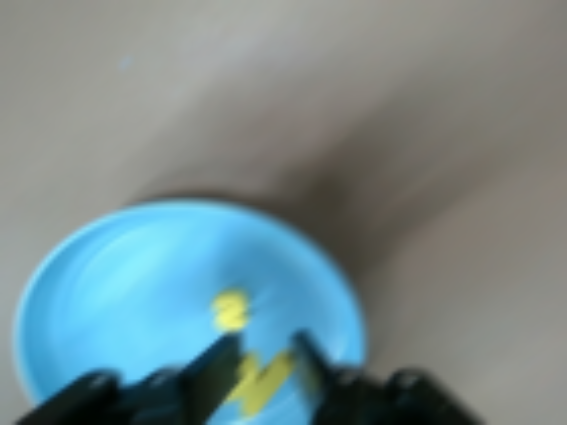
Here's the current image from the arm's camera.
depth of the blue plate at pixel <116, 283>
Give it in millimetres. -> 203 mm.
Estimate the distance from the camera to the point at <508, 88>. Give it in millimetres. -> 186 mm.
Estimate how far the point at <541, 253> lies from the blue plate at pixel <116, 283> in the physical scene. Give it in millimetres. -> 267 mm.
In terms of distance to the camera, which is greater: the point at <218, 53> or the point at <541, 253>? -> The point at <541, 253>.
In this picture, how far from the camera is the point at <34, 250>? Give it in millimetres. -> 202 mm.
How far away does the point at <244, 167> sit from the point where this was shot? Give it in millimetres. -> 192 mm.
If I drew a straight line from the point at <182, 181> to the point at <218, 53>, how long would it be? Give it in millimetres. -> 70 mm.
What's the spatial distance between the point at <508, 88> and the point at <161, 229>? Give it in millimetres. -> 206 mm.
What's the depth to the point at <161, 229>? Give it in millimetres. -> 190 mm.
